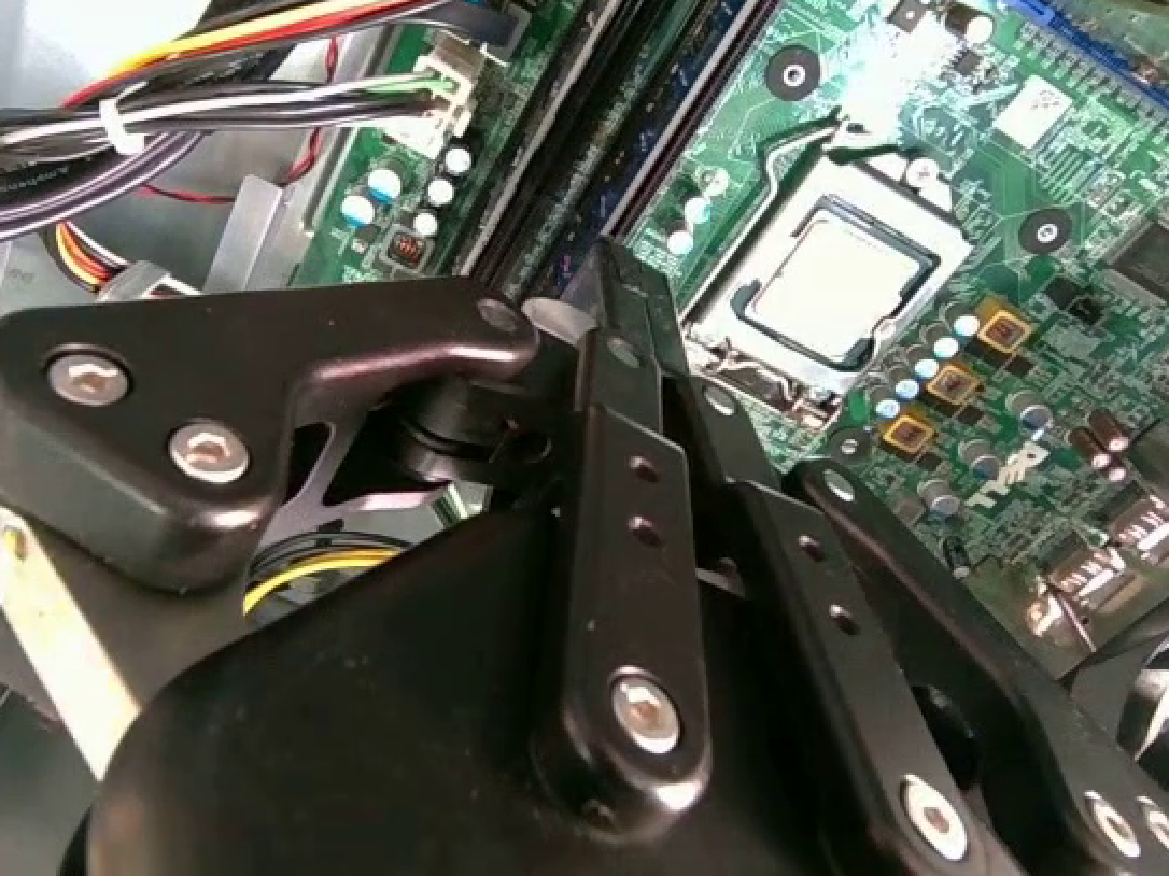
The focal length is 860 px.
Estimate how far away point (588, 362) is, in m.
0.117
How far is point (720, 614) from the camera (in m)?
0.090
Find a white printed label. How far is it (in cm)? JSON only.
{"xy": [1036, 110], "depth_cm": 18.9}
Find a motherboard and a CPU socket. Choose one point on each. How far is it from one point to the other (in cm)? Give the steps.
Motherboard: at (916, 138), depth ≈ 19.5 cm
CPU socket: at (849, 252), depth ≈ 20.4 cm
Offset across the image ≈ 2.8 cm
Depth offset = 20.4 - 19.5 = 0.9 cm
Total distance = √(offset across the image² + depth offset²) = √(2.8² + 0.9²) = 2.9 cm
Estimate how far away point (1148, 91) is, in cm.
18.2
